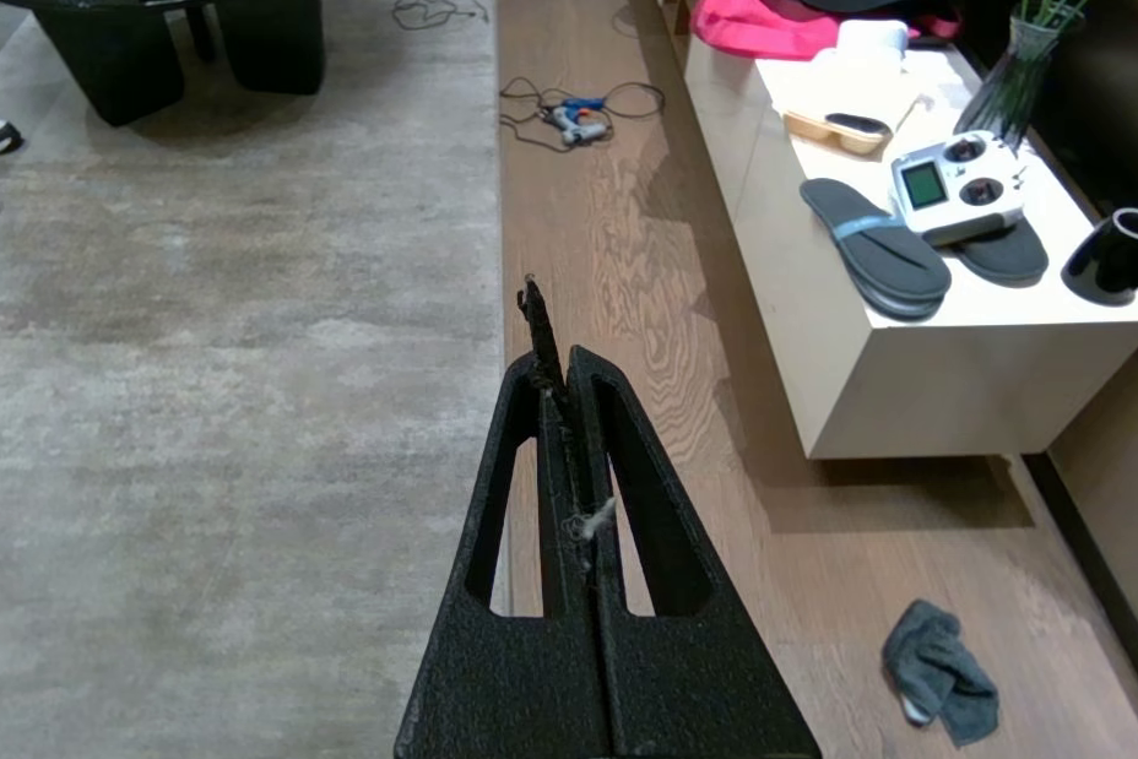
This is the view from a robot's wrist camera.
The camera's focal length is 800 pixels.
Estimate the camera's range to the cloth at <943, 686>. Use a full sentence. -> The distance between the lens and the cloth at <943, 686> is 1.090 meters.
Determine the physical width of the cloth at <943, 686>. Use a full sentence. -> The real width of the cloth at <943, 686> is roughly 0.111 meters.
